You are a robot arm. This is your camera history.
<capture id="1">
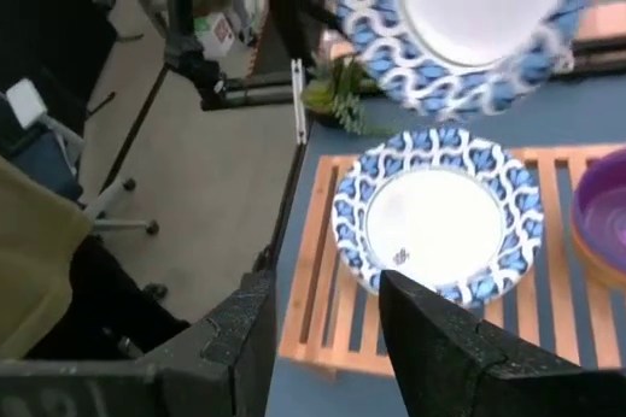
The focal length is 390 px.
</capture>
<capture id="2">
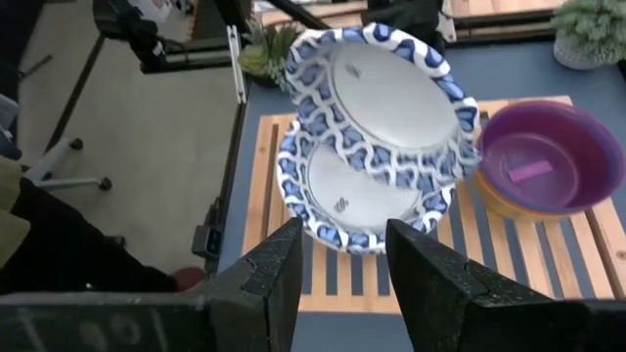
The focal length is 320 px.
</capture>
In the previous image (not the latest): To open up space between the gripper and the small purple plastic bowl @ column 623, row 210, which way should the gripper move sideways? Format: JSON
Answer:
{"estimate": "left"}
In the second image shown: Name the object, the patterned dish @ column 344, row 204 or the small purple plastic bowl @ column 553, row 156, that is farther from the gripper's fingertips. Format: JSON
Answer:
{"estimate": "small purple plastic bowl"}
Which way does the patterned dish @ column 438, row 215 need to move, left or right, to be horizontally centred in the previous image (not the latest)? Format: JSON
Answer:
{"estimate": "left"}
